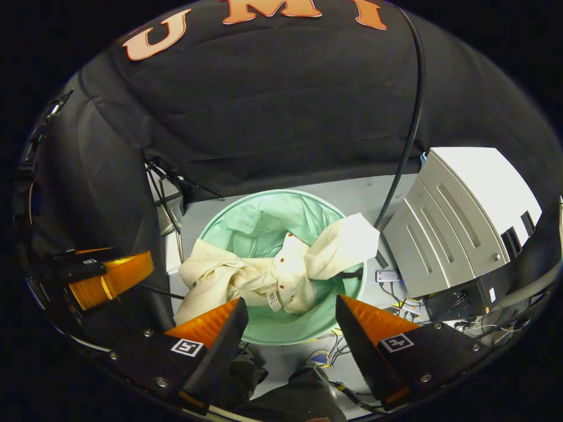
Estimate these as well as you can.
Input: Checking: how far is the spot at x=402, y=312 from my camera right now in m? Number only.
Output: 0.647
Input: The spot at x=410, y=170: how much farther than the spot at x=210, y=246 in m? Number only.
Output: 0.514
Input: What's the depth of the spot at x=268, y=218 in this frame in m? Number only.
Output: 0.543
Input: For the log: distance between the spot at x=410, y=170 and the spot at x=234, y=108 in m? Number only.
Output: 1.089
Input: Which of these is closer to the viewer: the spot at x=380, y=122 or the spot at x=175, y=234?
Output: spot at x=380, y=122
Input: How far apart are the spot at x=268, y=218 and the spot at x=175, y=234 in real space, point to point in m? Number only.
Output: 0.779
Input: What's the 3D distance the spot at x=402, y=312 to the spot at x=380, y=122 in m? Number only.
Output: 1.086
Input: I want to know how far the spot at x=234, y=108 is from the camera. Use m. Number only.
Output: 0.683
